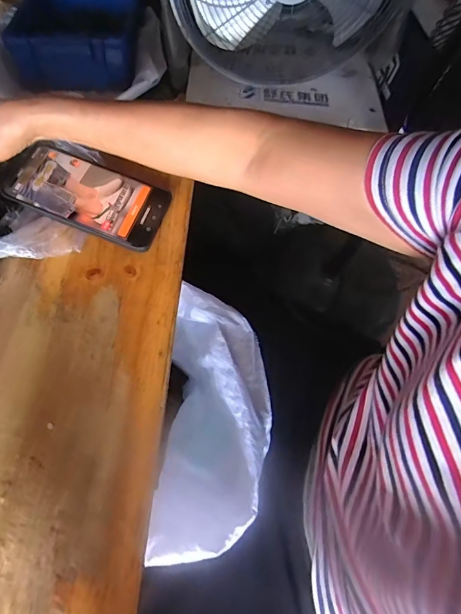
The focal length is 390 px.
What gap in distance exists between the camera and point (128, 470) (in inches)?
12.26

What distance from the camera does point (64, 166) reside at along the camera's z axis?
0.38 meters

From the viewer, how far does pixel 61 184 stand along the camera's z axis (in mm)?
374

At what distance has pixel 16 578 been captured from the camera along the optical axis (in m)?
0.28

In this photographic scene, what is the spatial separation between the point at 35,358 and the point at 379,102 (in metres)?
0.87

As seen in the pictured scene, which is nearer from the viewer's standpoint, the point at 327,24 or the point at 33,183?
the point at 33,183

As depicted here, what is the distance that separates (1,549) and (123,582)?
0.286 ft

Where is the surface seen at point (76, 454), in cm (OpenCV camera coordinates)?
(-11.9, 10.7, 31.1)

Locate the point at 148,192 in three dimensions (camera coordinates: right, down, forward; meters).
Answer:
(-0.087, -0.123, 0.393)

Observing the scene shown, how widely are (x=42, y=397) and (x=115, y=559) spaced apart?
12.2cm

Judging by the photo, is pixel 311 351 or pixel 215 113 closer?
pixel 215 113

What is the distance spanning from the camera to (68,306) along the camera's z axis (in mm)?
353

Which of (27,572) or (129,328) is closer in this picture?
(27,572)

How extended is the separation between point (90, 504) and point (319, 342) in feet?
1.23

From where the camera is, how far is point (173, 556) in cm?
41.9

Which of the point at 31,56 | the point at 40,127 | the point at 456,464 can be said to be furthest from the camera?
the point at 31,56

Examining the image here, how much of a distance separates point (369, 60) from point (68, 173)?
802 mm

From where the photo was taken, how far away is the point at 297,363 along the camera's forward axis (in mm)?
598

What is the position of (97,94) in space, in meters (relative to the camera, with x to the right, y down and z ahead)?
(-0.302, -0.486, 0.789)

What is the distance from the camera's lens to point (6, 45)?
2.281 ft

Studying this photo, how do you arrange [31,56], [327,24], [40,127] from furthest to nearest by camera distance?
[327,24]
[31,56]
[40,127]

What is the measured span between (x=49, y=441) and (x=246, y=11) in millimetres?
796

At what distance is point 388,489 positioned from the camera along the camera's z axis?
0.30m
